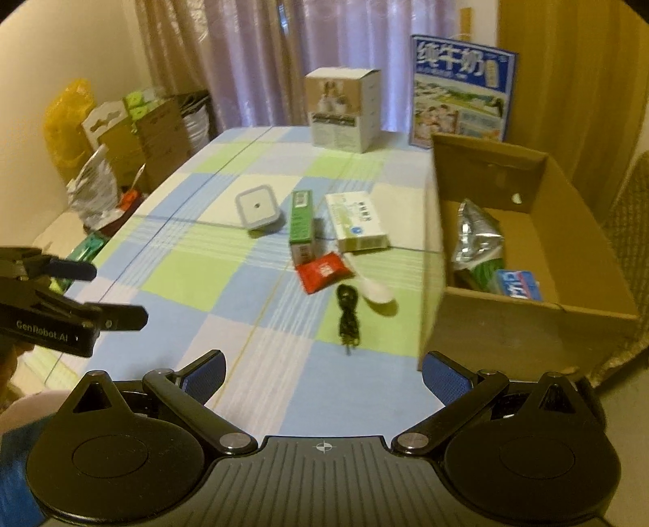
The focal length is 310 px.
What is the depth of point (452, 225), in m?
0.454
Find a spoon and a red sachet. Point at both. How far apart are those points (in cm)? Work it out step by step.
Spoon: pixel (372, 290), depth: about 37.3 cm
Red sachet: pixel (323, 271), depth: about 39.2 cm
Gap in the image plane: about 6.5 cm
Depth gap = 39.2 - 37.3 = 1.9 cm
Straight-line distance = sqrt(gap in the image plane^2 + depth gap^2) = sqrt(6.5^2 + 1.9^2) = 6.8 cm
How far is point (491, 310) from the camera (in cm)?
20.9
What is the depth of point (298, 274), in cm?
40.7
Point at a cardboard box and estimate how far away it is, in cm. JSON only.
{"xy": [343, 97], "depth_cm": 55.8}
